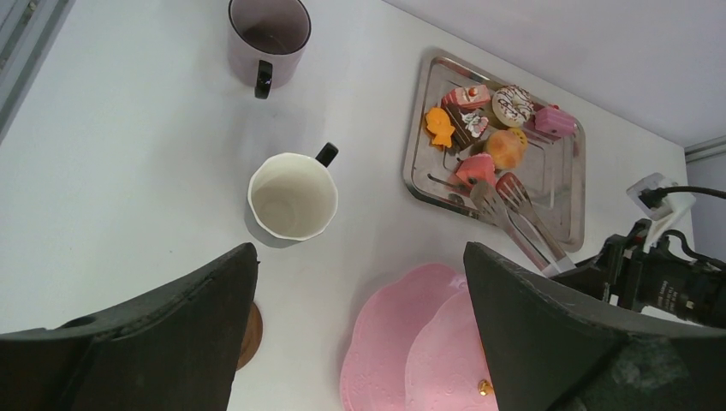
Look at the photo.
**is the spot at <706, 181> more distant from the lens than the spot at <540, 344>**
yes

**is the spot at <183, 286> more distant from the lens than the spot at <623, 188>**
no

**is the spot at <409, 149> more distant from the lens than the spot at <670, 139>**
no

**Compute the depth of the spot at <390, 181> in camera coordinates. Use millimetres. Number only.**
512

**Could you tell me how far apart the spot at <183, 286> and the spot at <390, 181> really are, in millimetres? Number only.**
426

